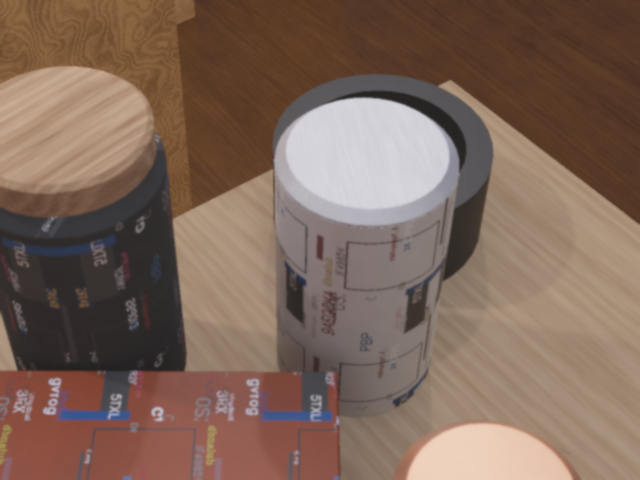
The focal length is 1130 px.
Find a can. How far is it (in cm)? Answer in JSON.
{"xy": [362, 247], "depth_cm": 39.1}
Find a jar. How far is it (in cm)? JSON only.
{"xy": [86, 227], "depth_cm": 37.6}
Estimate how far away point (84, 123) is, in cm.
38.3
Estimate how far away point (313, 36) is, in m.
2.003
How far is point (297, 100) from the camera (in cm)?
53.5
